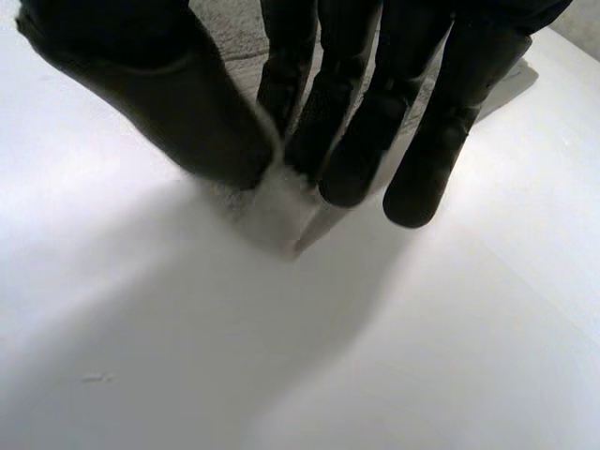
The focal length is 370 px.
[request] Please tell me the depth of point (564,39) as seen from the camera. Answer in a sentence.
[reply] The estimated depth of point (564,39) from the camera is 53.9 cm.
[request] Please tell me the depth of point (561,25) as seen from the camera. Answer in a sentence.
[reply] The estimated depth of point (561,25) from the camera is 54.7 cm.
[request] how far is point (564,39) from point (561,25) in real life
Answer in a sentence.
[reply] Measured in 3D, the distance from point (561,25) to point (564,39) is 2.6 cm.
